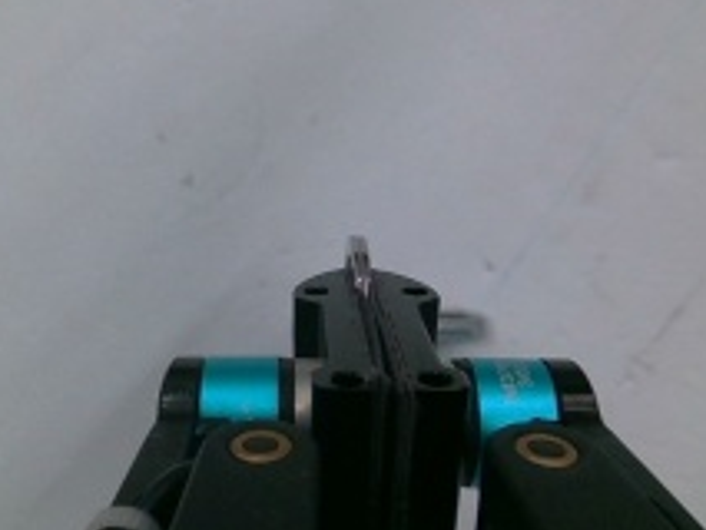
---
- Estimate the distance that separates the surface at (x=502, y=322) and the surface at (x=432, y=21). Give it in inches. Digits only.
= 2.9
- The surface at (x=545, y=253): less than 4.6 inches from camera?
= no
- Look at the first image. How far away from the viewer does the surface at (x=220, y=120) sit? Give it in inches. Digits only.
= 6.6
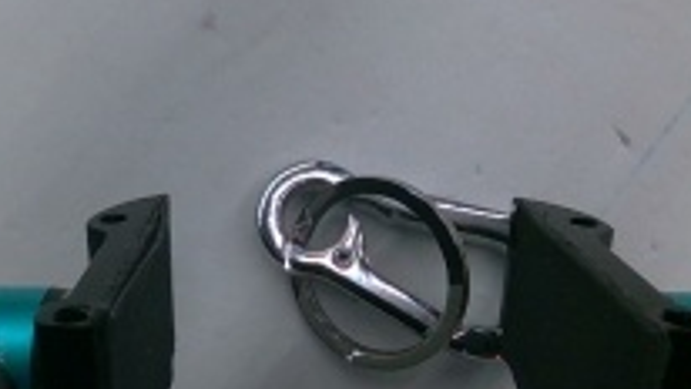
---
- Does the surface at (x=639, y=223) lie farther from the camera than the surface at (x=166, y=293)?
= yes
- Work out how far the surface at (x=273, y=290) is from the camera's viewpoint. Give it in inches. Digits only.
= 4.9
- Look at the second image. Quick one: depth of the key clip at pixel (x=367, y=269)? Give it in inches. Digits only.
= 4.8
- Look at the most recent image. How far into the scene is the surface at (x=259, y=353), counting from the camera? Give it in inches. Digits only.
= 4.8
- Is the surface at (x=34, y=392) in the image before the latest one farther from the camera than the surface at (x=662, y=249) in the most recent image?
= yes
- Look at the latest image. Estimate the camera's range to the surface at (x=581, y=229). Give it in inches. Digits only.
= 3.6
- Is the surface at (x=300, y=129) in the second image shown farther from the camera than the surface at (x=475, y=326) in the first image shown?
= no
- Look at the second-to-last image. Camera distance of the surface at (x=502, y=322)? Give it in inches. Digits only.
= 6.4
